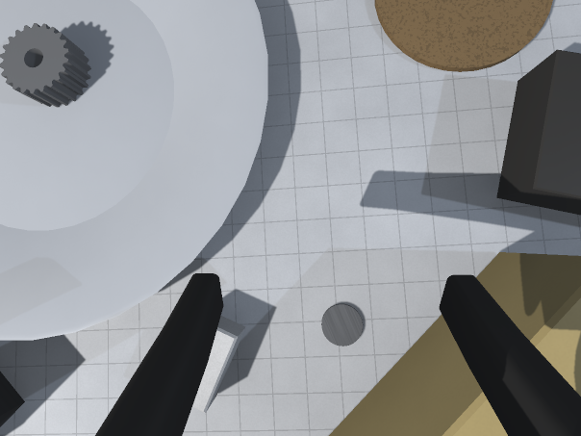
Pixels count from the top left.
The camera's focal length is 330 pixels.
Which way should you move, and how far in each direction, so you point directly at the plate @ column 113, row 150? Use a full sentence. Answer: The in-plane displacement between the gripper axis and the plate amounts to 114 millimeters to the left and 12 millimeters up.
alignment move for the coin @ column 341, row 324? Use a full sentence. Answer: Getting the TCP in line with the coin @ column 341, row 324 takes 13 millimeters to the right and 60 millimeters down.
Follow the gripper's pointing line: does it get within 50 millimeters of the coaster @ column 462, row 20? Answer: no
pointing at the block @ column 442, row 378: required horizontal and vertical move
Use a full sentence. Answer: The planar move that aligns the end effector with the block @ column 442, row 378 is 45 millimeters to the right and 44 millimeters down.
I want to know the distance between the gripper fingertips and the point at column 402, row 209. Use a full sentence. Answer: The distance separating the point at column 402, row 209 from the fingertips is 88 millimeters.
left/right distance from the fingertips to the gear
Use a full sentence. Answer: The horizontal offset in the image from the tool tip to the gear is 138 millimeters to the left.
